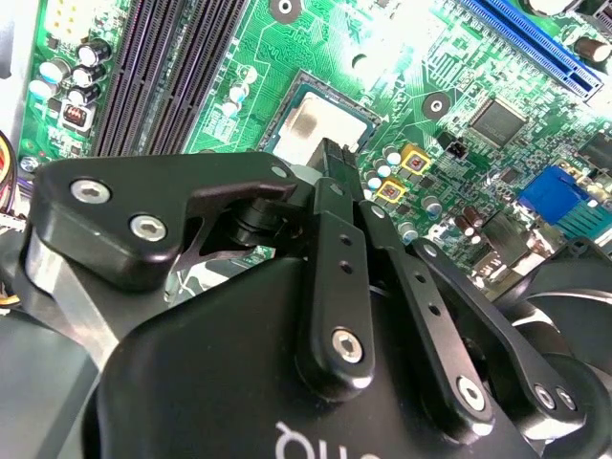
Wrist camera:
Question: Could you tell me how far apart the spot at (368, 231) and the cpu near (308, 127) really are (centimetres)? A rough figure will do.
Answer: approx. 7 cm

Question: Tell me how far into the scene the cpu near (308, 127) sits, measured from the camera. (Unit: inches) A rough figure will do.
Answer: approx. 6 in

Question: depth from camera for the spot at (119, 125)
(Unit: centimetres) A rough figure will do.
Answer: approx. 16 cm

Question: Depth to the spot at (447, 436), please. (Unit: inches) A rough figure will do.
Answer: approx. 3 in

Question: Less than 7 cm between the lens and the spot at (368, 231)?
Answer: no

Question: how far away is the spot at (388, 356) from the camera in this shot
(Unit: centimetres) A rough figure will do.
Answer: approx. 8 cm

